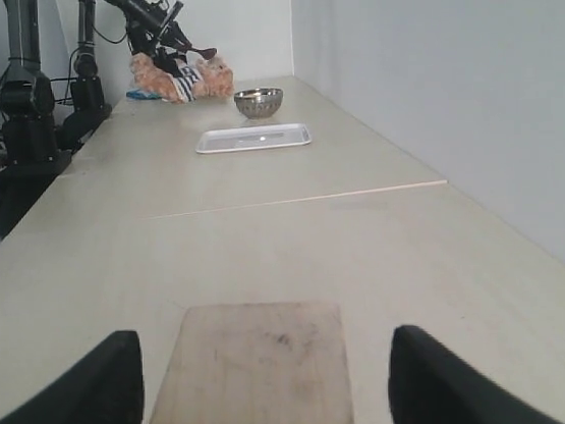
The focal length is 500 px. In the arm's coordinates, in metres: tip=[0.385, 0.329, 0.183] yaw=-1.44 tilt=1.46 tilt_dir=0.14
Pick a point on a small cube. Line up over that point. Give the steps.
Small cube: at (257, 378)
Going straight down, the gripper lands at: (266, 365)
Gap right in the image ≈ -0.003 m
Gap up in the image ≈ -0.004 m
Image right, in the arm's axes = (cos(yaw), sin(yaw)) = (cos(-1.44), sin(-1.44)) = (0.130, -0.991)
Image up, in the arm's axes = (-sin(yaw), cos(yaw)) = (0.991, 0.130)
Move = gap right · image right + gap up · image up = -0.003 · (0.130, -0.991) + (-0.004) · (0.991, 0.130) = (-0.004, 0.002) m
Goal = tip + move = (0.385, 0.329) + (-0.004, 0.002) = (0.381, 0.331) m
Distance to move = √((-0.004)² + 0.002²) = 0.004 m
Lined up before moving (within 0.02 m)? 0.004 < 0.02, so yes
